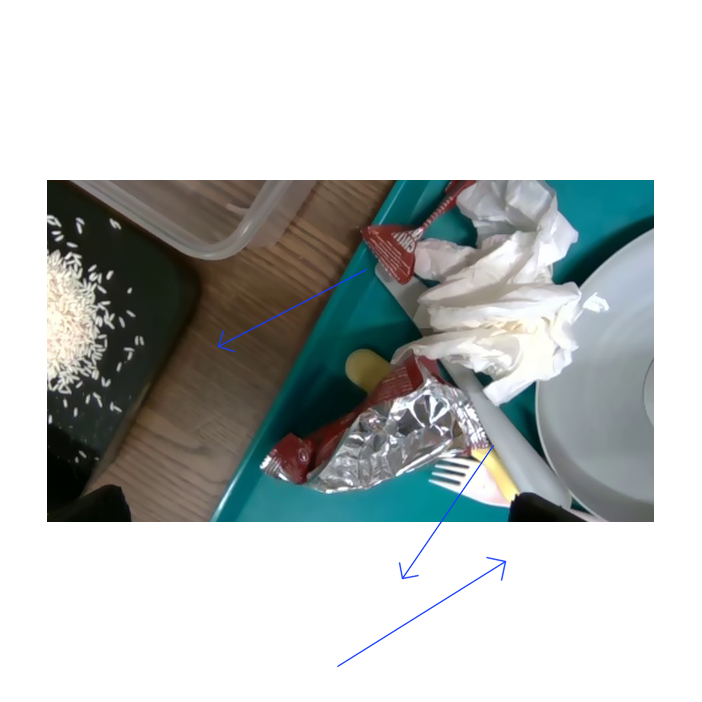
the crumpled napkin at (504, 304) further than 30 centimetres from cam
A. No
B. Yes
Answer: A. No
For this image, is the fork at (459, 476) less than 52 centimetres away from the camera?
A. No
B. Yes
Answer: B. Yes
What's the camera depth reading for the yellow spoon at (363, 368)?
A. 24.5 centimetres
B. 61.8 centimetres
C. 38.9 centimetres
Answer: A. 24.5 centimetres
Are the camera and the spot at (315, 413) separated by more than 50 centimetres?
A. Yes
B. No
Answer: B. No
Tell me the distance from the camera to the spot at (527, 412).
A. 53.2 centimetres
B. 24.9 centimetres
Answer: B. 24.9 centimetres
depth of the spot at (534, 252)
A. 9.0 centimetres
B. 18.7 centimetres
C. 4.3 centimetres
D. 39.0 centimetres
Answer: B. 18.7 centimetres
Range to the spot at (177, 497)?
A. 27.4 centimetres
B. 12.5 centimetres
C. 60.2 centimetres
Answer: A. 27.4 centimetres
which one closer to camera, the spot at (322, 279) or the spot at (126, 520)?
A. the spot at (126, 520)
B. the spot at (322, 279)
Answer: A. the spot at (126, 520)
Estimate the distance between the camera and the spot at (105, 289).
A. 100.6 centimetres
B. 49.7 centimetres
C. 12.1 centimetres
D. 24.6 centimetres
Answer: D. 24.6 centimetres
